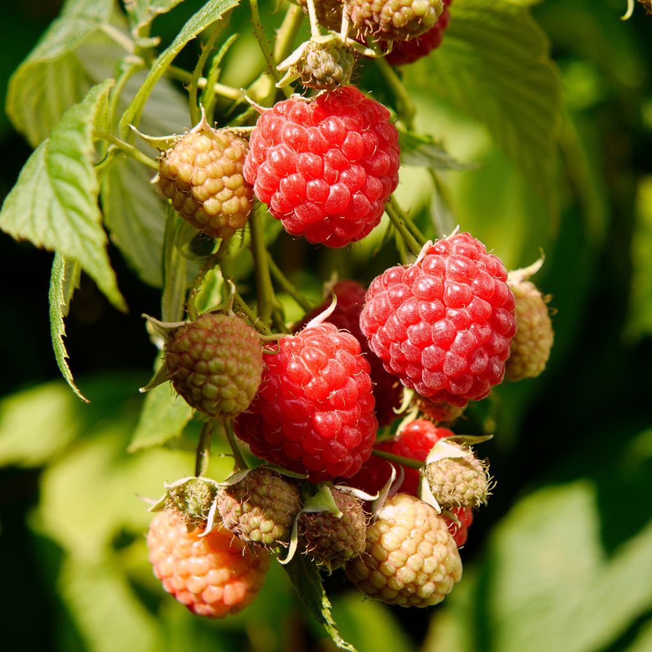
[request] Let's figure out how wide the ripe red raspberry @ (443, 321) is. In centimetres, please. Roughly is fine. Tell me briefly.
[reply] I'd put it at 2 cm.
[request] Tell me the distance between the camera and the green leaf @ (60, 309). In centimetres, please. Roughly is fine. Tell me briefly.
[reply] Approximately 16 cm.
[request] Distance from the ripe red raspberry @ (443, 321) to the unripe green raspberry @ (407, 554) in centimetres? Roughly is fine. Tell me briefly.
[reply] Roughly 3 cm.
